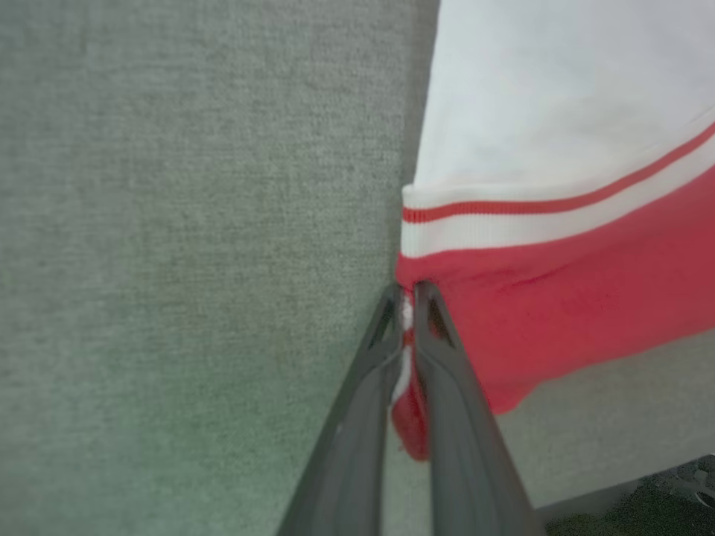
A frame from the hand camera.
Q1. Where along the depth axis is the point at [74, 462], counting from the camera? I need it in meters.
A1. 0.091 meters

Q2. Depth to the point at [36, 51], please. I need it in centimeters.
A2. 9.8 centimeters

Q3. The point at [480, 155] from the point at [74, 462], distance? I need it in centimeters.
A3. 13.8 centimeters

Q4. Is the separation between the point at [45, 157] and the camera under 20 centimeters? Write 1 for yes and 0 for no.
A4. 1

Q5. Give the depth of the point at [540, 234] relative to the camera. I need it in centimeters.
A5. 11.1 centimeters

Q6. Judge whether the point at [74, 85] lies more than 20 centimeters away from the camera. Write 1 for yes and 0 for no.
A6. 0

